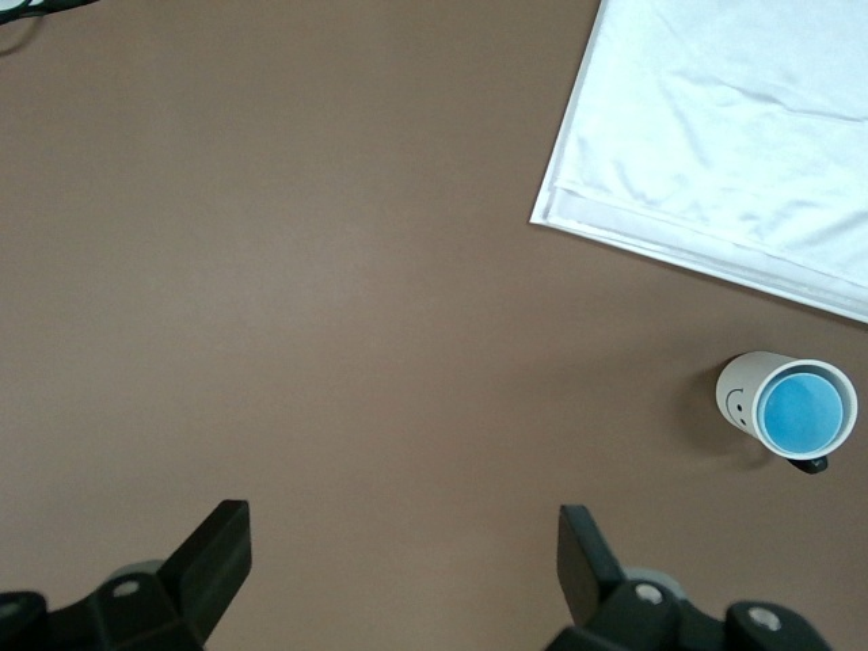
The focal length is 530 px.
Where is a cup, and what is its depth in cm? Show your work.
Pixel: (796, 406)
Edge pixels: (778, 453), (793, 358)
Size in the image = sqrt((793 - 778)^2 + (453 - 358)^2) = 96 px
Physical size ≈ 9.0 cm
Distance = focal length * physical size / size in the image = 530 * 9.0 / 96 = 49.7 cm
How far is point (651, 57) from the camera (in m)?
0.536
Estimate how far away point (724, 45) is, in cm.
53.2
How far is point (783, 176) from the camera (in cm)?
54.2
